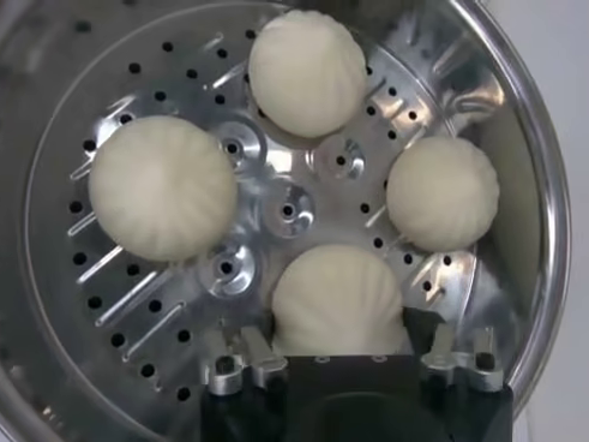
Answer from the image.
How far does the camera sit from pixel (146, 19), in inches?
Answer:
About 9.8 in
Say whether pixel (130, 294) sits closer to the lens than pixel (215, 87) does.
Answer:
Yes
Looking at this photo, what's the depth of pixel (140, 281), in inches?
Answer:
About 8.8 in
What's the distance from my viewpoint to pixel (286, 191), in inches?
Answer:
About 9.9 in
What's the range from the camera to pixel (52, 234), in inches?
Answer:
About 8.5 in
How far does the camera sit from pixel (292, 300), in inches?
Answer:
About 9.1 in
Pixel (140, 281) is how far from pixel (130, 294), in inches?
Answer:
About 0.3 in
